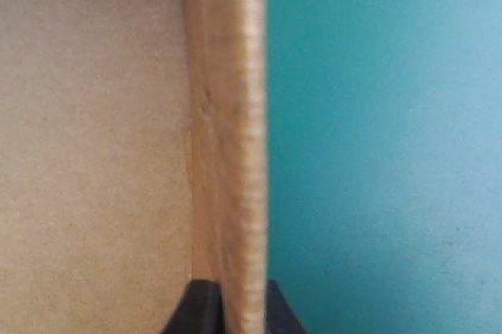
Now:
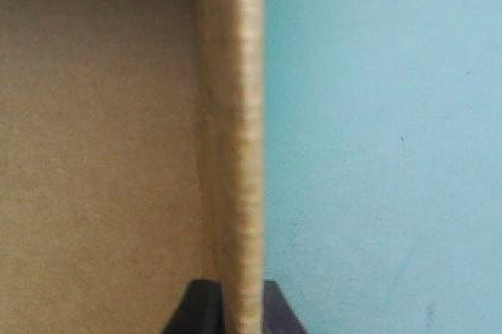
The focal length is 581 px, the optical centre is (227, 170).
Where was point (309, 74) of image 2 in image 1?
[470, 25]
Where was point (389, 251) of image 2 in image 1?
out of view
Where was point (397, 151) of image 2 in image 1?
out of view
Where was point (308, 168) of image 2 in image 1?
[461, 163]
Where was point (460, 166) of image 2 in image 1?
out of view
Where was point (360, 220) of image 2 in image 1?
out of view
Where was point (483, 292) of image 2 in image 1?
out of view
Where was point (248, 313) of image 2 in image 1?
moved
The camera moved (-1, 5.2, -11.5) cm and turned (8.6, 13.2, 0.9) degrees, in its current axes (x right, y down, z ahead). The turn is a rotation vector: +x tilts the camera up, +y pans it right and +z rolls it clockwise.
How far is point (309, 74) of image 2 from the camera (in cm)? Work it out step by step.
Match in image 1: (470, 25)
Lens distortion: small
With the camera's turn undone = (470, 25) rotated by (-8.6, -13.2, -0.9) degrees = (319, 119)
Disparity in y = 119 - 74 = 45 px
Pixels from centre = 119 - 170 = -51 px
Depth = (focal length * move down - pixels from centre * move ahead) / disparity = (581 * 5.2 - (-51) * (-11.5)) / 45 = (3021.2 - 586.5) / 45 = 2434.7 / 45 = 54.1 cm
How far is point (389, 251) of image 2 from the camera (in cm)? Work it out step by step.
Match in image 1: out of view, so can't triangulate
Estimated depth: about 45.6 cm
